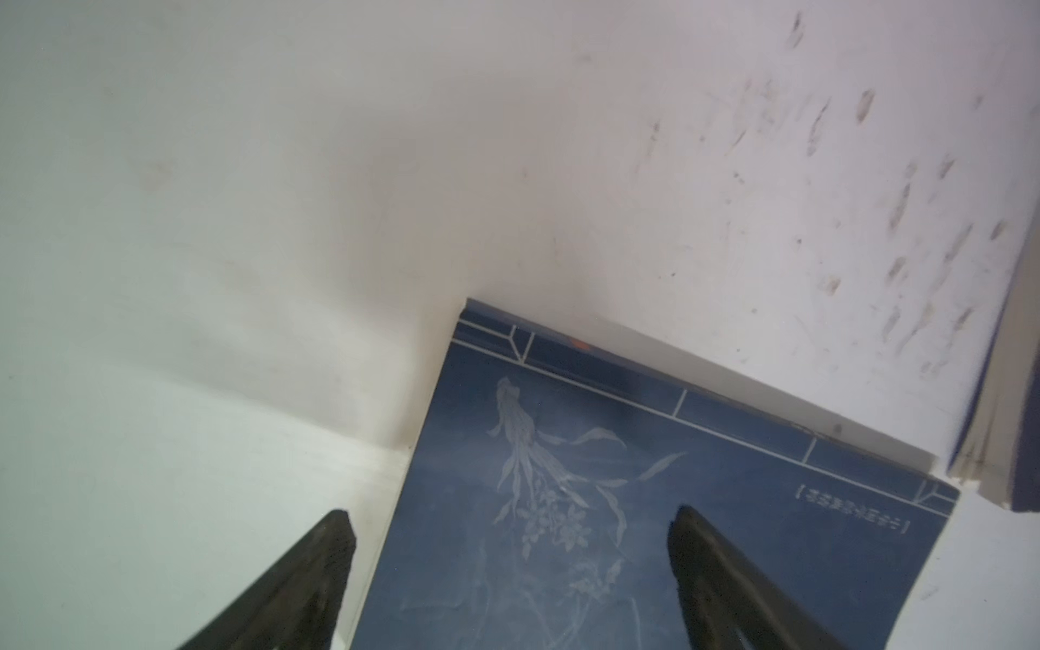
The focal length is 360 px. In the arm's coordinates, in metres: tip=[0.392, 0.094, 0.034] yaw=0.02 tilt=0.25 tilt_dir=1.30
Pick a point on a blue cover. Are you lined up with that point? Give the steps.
Blue cover: at (569, 445)
Spot straight below the gripper: (512, 496)
Offset right in the picture ≈ 0.017 m
Offset up in the picture ≈ 0.014 m
Picture right, in the arm's axes = (cos(yaw), sin(yaw)) = (cos(0.02), sin(0.02)) = (1.000, 0.020)
Picture up, in the arm's axes = (-sin(yaw), cos(yaw)) = (-0.020, 1.000)
Move = offset right × picture right + offset up × picture up = 0.017 × (1.000, 0.020) + 0.014 × (-0.020, 1.000) = (0.017, 0.014) m
New position = tip + move = (0.392, 0.094) + (0.017, 0.014) = (0.409, 0.108) m
Length of the move = √(0.017² + 0.014²) = 0.022 m
Lined up (within 0.02 m)? 0.022 ≥ 0.02, so no
